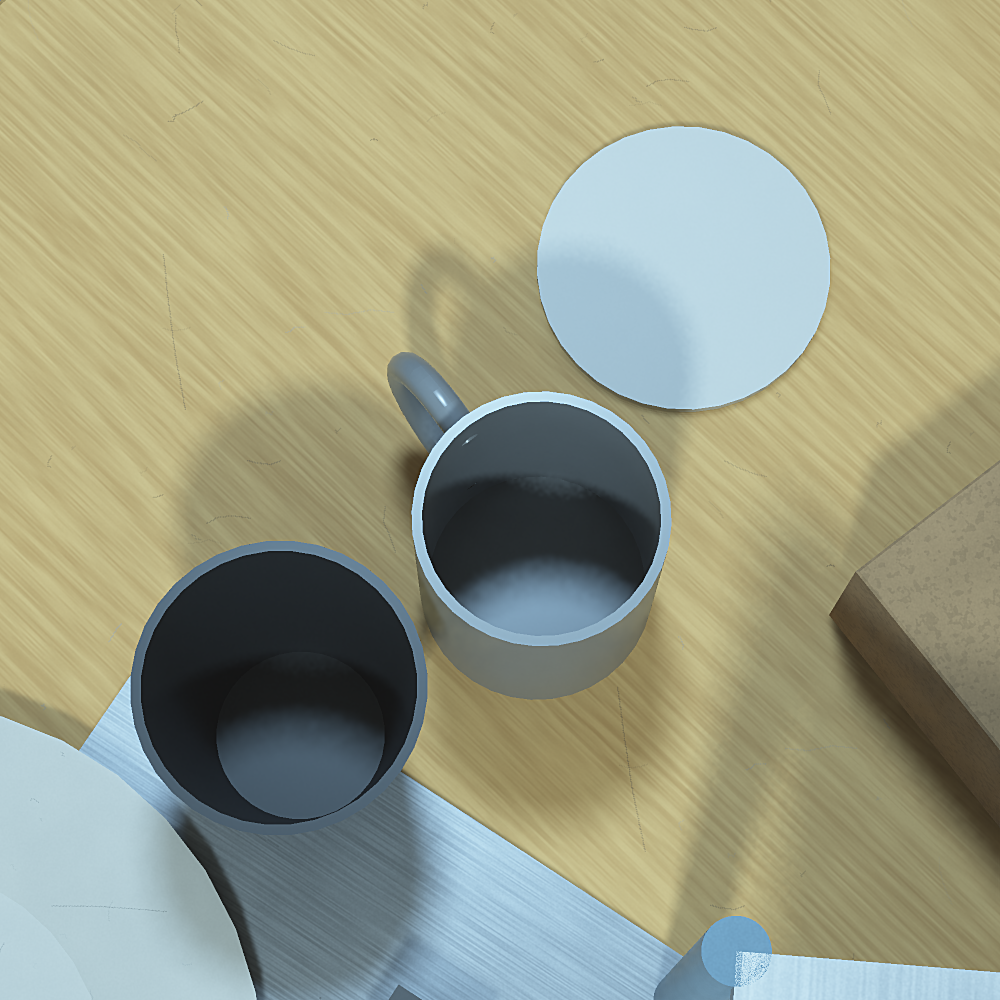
- the spot at (518, 336) → the cup at (278, 688) length: 141 millimetres
- camera depth of the spot at (146, 498): 1033 millimetres
- the mug at (532, 533) depth (from camera): 1026 millimetres
- Distance (the coaster at (683, 269), the spot at (907, 975)): 339 millimetres
- camera-to-coaster at (683, 269) distance: 1045 millimetres
- the cup at (278, 688) depth from viewpoint: 1014 millimetres
- the spot at (767, 290) z distance from camera: 1043 millimetres
